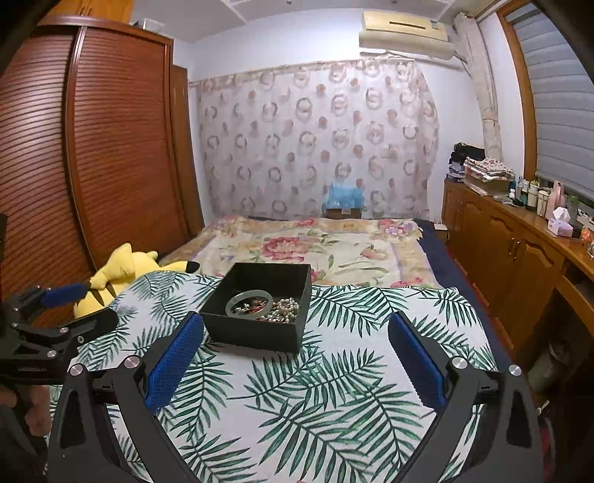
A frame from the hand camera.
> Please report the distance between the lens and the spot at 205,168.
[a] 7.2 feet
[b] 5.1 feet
[a] 7.2 feet
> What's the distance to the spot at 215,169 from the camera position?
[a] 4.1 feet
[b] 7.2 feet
[b] 7.2 feet
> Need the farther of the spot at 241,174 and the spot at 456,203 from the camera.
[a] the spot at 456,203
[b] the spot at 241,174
[b] the spot at 241,174
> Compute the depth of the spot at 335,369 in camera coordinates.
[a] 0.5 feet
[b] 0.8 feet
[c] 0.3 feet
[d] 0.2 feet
[b] 0.8 feet
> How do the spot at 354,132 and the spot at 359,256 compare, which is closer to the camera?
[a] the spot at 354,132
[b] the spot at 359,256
[b] the spot at 359,256
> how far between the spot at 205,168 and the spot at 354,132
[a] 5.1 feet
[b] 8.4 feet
[a] 5.1 feet
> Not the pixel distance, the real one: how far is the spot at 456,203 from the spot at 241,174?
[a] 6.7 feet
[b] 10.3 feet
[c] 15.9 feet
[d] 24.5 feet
[a] 6.7 feet
